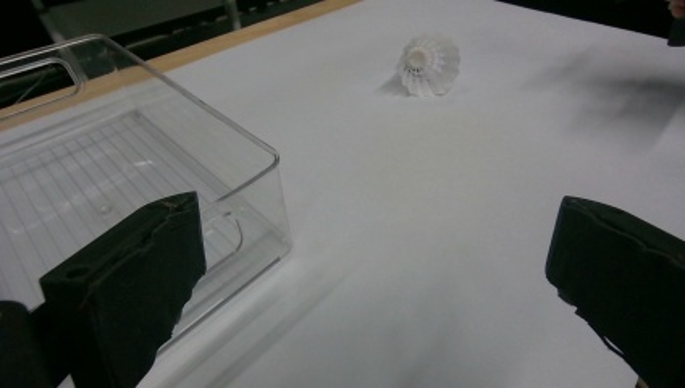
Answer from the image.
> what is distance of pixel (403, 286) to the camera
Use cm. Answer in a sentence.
Pixel (403, 286) is at a depth of 21.5 cm.
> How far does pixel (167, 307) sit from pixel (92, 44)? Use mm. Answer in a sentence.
The distance separating pixel (92, 44) and pixel (167, 307) is roughly 330 mm.
